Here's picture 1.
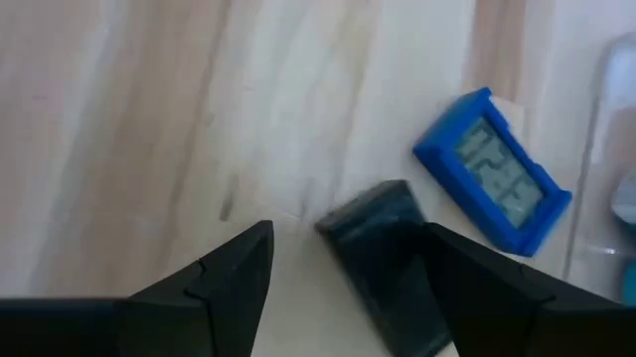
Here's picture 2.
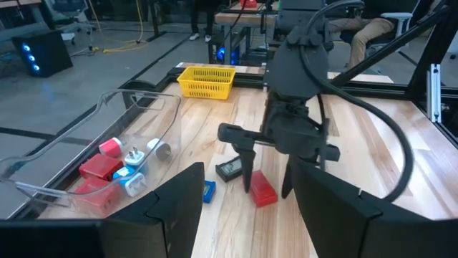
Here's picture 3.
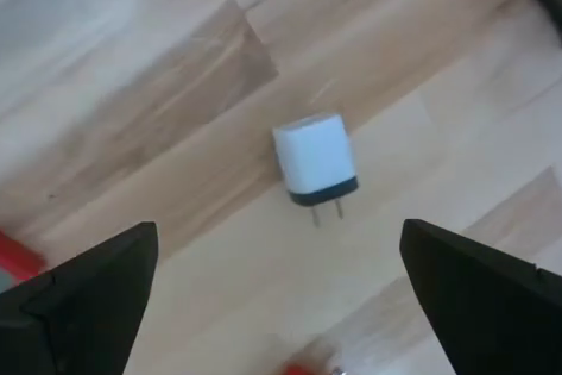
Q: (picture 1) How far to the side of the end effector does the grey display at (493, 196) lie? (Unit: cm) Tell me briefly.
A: 5.9 centimetres to the right.
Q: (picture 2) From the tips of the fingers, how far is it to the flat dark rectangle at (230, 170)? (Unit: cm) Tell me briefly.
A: I estimate 31.6 centimetres.
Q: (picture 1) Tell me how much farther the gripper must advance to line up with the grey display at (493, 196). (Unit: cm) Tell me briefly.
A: 2.2 centimetres from the fingertips.
